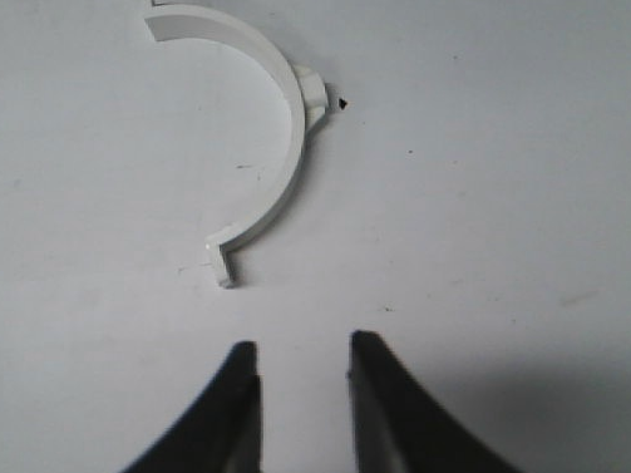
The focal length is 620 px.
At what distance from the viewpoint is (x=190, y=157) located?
301mm

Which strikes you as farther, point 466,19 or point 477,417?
point 466,19

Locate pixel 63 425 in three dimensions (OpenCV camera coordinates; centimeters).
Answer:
(-11.1, 8.3, 27.3)

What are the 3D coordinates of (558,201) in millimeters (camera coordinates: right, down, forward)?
(115, -17, 296)

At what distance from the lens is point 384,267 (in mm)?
289

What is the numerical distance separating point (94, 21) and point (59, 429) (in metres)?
0.201

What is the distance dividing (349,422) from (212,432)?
0.664ft

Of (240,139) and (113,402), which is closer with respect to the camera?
(113,402)

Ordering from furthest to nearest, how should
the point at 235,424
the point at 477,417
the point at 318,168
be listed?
the point at 318,168 > the point at 477,417 > the point at 235,424

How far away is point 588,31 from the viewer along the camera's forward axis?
31.6 centimetres

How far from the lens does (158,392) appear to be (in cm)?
27.7

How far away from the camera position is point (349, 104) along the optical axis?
0.307 metres

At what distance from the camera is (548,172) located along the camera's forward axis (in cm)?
29.9

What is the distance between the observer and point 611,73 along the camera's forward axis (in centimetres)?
31.0

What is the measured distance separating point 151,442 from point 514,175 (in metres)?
0.207

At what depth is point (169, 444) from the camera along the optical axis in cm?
7.9

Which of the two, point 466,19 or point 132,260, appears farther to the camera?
point 466,19

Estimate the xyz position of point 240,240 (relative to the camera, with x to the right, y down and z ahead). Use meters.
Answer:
(-0.035, 0.002, 0.286)

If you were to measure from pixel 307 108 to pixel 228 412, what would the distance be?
231 mm

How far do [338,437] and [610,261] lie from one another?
0.484 feet

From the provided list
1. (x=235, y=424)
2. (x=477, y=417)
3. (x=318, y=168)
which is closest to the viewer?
(x=235, y=424)

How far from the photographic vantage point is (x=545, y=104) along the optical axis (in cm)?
30.7

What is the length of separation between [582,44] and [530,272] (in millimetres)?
122
